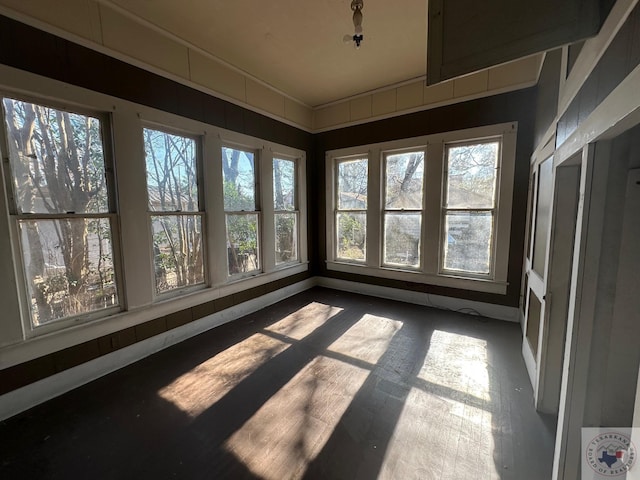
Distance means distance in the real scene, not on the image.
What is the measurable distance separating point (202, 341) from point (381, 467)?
7.33 ft

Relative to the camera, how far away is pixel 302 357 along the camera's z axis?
2.61 metres

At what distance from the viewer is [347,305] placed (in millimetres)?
4012

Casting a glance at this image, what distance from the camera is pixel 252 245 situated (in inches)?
151

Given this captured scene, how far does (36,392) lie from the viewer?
2.01 m

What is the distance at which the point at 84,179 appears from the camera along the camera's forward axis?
223 centimetres

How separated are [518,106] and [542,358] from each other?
9.32 ft

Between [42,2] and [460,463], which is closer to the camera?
[460,463]

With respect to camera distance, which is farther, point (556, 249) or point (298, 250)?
point (298, 250)

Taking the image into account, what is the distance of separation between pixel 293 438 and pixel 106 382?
1774 millimetres

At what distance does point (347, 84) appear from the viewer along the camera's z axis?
151 inches

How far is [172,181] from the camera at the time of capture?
2846 millimetres

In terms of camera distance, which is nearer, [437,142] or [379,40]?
[379,40]

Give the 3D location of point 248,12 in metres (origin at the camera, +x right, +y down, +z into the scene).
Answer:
(-0.64, -2.04, 2.36)

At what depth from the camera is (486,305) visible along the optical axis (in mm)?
3518

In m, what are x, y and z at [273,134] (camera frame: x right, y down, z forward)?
(-0.70, -1.60, 3.97)

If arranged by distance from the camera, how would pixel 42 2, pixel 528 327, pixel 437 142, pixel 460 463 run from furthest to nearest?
pixel 437 142, pixel 528 327, pixel 42 2, pixel 460 463

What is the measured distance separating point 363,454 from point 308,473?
0.34 m

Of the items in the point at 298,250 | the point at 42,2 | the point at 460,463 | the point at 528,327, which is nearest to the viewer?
the point at 460,463

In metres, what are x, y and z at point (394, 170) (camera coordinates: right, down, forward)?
(1.15, -1.08, 4.07)

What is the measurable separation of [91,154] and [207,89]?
143 centimetres

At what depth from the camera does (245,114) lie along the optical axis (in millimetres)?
3527

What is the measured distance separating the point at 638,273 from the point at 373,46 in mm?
3048
